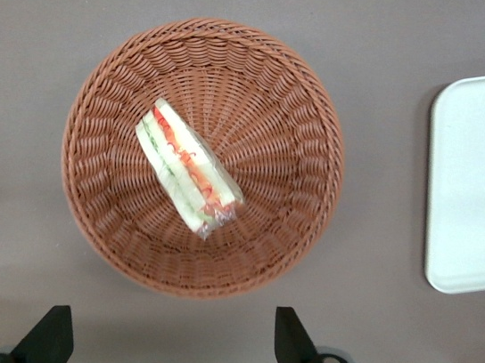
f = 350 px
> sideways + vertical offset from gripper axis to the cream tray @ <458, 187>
32.6 centimetres to the right / 2.6 centimetres up
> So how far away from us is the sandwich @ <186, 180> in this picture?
30.6 centimetres
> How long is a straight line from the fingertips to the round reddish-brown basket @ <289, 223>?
26.2 centimetres
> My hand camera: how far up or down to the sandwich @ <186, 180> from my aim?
4.6 centimetres up
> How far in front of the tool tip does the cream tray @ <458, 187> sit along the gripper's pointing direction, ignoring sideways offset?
26.0 centimetres
